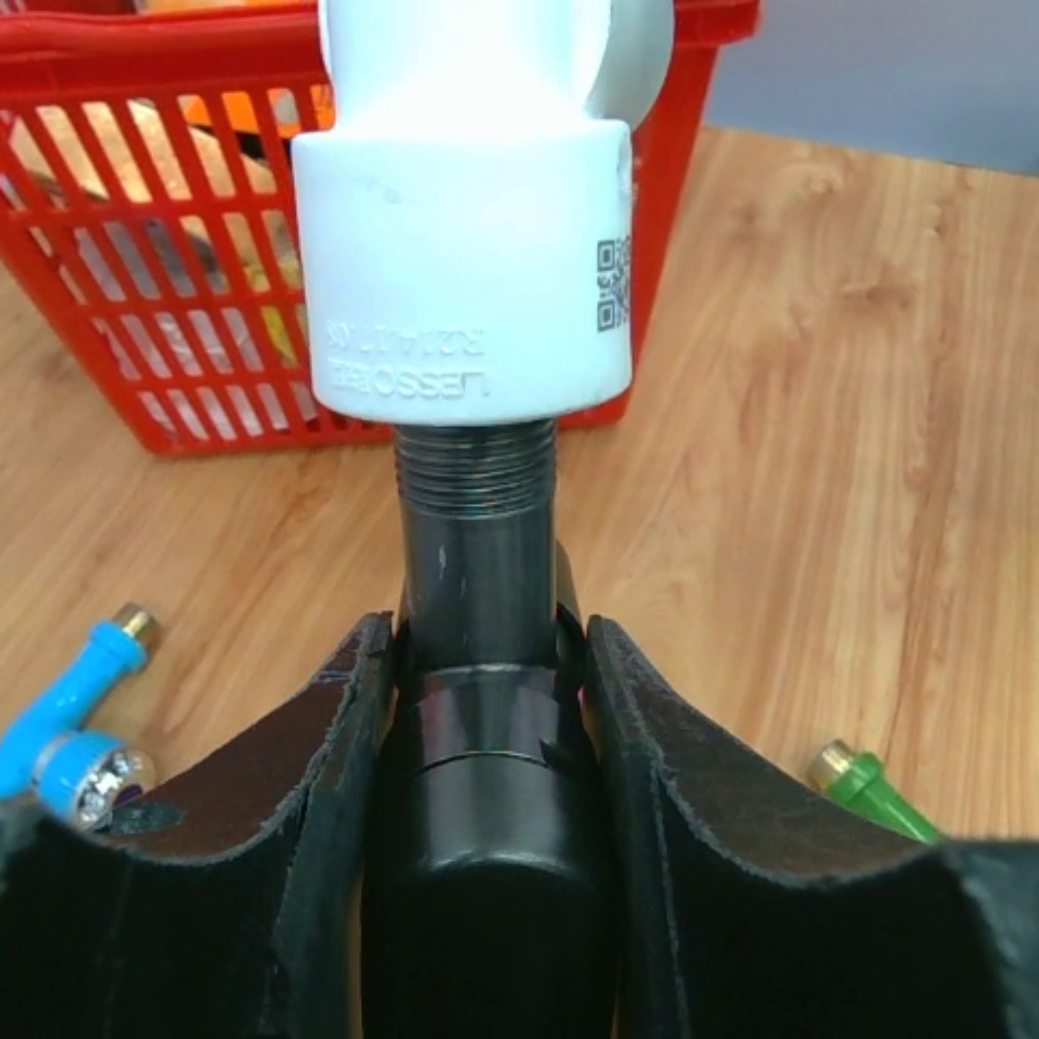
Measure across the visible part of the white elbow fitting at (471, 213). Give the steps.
Real span ≈ 3.4 cm
Opposite edges: (299, 213), (630, 213)
Apparent span = 630 − 299 = 331 px
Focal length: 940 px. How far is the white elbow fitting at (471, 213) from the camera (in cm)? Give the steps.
Distance from the camera = focal length × real span / apparent span = 940 × 3.4 / 331 = 9.7 cm
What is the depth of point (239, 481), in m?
0.49
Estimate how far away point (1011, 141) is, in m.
0.67
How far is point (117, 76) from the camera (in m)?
0.30
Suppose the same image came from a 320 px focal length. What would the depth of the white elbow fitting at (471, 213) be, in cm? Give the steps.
Distance from the camera = focal length × real span / apparent span = 320 × 3.4 / 331 = 3.3 cm
